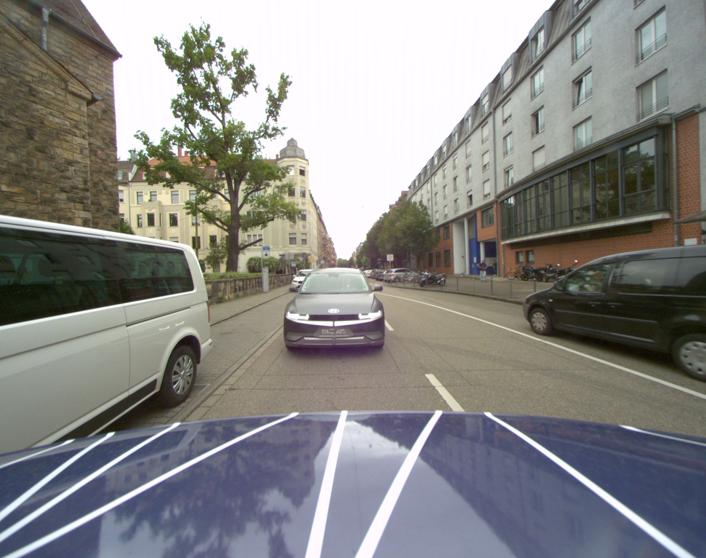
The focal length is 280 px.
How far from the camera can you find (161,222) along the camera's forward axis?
137 feet

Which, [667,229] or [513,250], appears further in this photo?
[513,250]

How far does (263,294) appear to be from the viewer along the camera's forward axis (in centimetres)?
1813

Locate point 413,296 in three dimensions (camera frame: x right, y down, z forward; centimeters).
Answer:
(350, 103, 1647)

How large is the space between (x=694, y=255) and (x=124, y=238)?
86.4 feet

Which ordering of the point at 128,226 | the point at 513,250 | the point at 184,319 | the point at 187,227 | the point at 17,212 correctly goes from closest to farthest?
the point at 184,319
the point at 17,212
the point at 128,226
the point at 513,250
the point at 187,227

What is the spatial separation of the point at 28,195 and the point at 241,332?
638 centimetres

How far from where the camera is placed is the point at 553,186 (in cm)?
1771

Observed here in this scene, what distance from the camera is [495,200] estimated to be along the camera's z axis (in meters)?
25.7

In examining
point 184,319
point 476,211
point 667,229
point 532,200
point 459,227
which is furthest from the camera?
point 459,227

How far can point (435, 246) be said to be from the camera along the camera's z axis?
36.7 metres

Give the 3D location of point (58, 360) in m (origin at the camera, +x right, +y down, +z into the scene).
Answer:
(-2.00, 0.55, 1.85)

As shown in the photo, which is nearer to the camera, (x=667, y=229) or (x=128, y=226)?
(x=667, y=229)

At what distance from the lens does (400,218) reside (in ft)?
128

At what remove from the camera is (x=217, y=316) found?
32.8 ft

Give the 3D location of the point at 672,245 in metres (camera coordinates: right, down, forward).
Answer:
(13.75, -1.48, 12.45)

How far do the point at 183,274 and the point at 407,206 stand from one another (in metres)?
43.7

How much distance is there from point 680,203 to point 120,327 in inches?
739

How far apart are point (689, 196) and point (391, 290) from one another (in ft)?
49.1

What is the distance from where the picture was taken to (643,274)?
451cm

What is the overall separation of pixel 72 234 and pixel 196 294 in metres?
7.14

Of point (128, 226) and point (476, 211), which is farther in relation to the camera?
point (476, 211)

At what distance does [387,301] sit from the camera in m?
14.5
